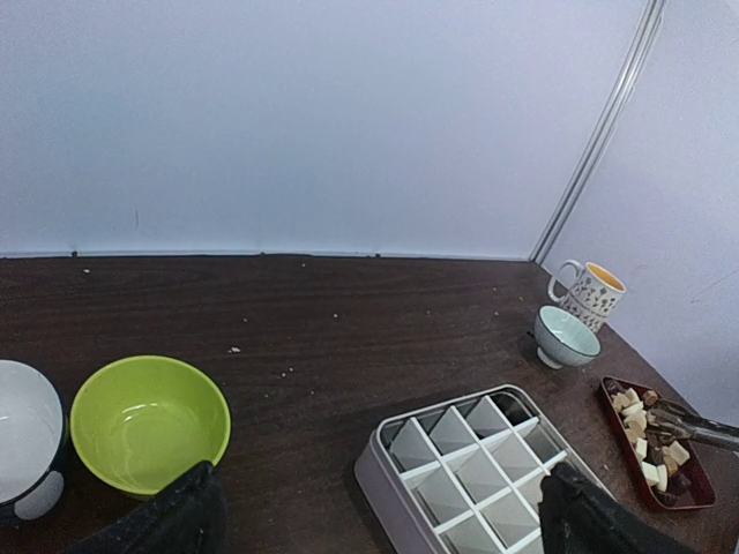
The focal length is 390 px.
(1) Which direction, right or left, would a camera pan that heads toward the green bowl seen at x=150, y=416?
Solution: left
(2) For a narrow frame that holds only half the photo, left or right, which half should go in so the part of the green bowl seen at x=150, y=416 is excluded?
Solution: right
